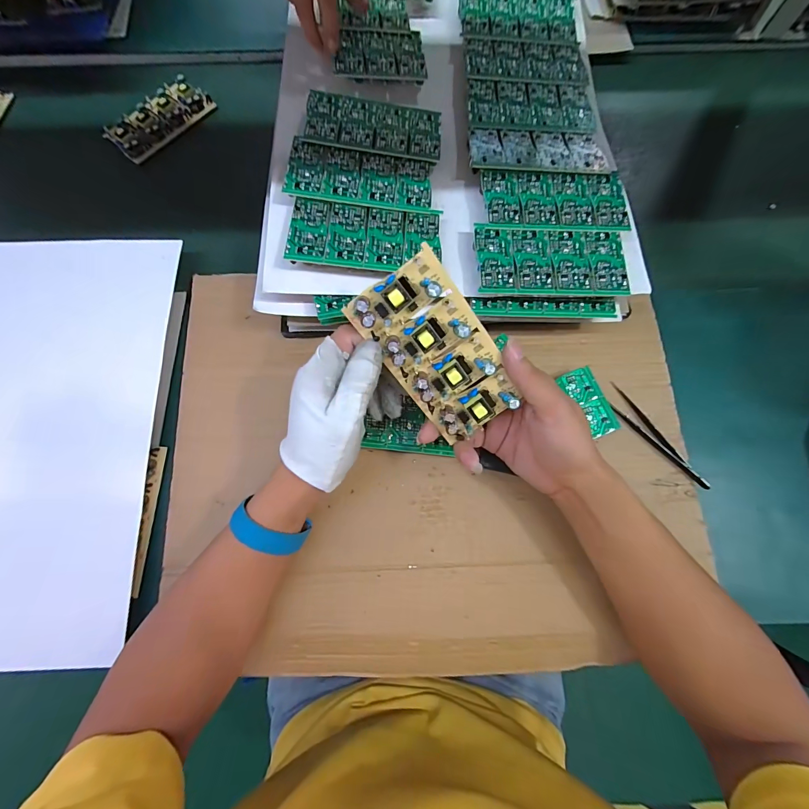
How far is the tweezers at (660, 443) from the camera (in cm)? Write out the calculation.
Opposite edges: (611, 385), (710, 487)
True size parallel to the image plane ≈ 14.0 cm
Apparent size = √((710 - 611)² + (487 - 385)²) = 142 px
Focal length ≈ 360 px
Distance = focal length · true size / apparent size = 360 · 14.0 / 142 = 35.5 cm
